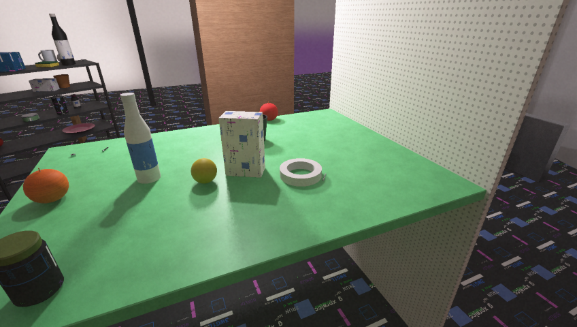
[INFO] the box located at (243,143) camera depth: 75.1 cm
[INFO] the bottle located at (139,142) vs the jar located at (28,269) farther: The bottle
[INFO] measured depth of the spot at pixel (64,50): 186.8 cm
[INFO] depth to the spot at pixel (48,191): 65.9 cm
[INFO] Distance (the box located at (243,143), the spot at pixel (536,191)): 218.7 cm
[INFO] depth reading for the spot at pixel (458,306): 120.6 cm
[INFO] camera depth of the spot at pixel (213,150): 95.4 cm
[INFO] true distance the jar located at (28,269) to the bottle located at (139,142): 36.1 cm
